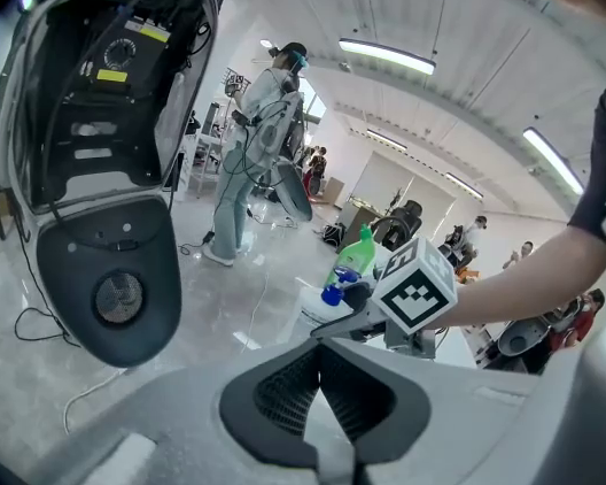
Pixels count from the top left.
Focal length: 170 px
(1) Could you estimate how far pixel x=292, y=93 is from the camera, in m?
Solution: 0.893m
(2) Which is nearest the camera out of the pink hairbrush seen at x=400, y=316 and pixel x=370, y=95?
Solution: I can't spot any pink hairbrush.
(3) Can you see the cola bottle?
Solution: no
(4) What distance separates the bottle seen at x=332, y=295 from the camera, in m?
Solution: 0.255m
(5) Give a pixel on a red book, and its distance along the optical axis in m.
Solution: The camera can't see the red book from here.
